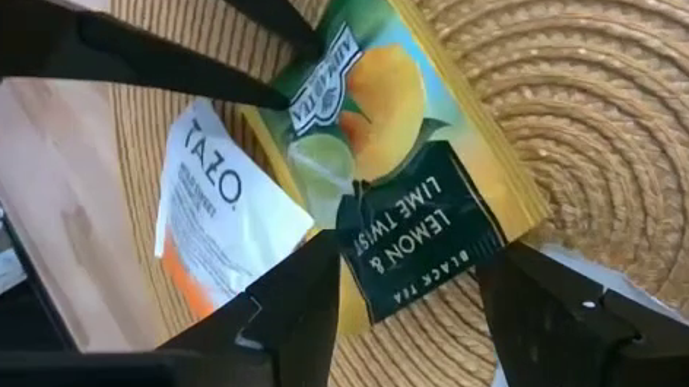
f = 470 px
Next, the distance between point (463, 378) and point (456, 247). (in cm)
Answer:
3.8 cm
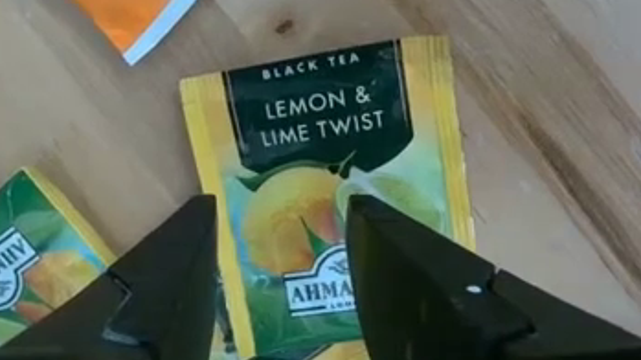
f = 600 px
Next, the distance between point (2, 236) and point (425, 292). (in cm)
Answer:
12.5 cm
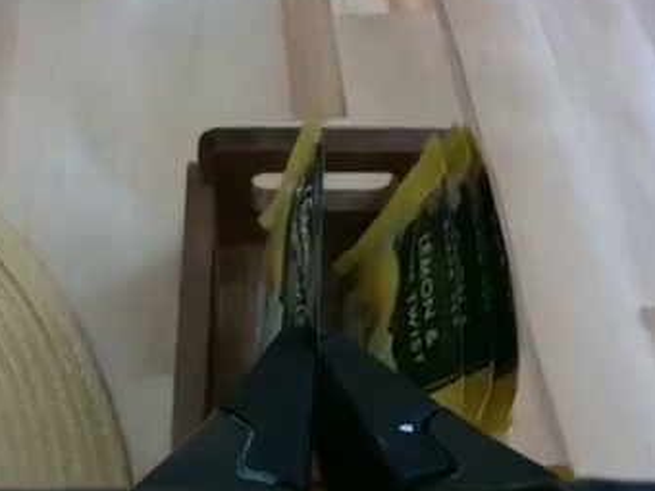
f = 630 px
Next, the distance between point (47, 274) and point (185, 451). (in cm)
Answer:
16.4 cm
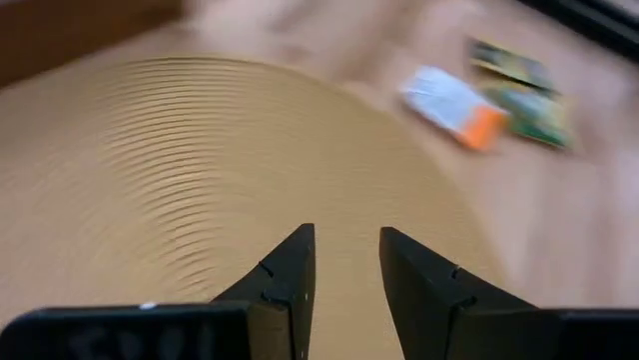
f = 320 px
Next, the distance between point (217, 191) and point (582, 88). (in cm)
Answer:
38.4 cm
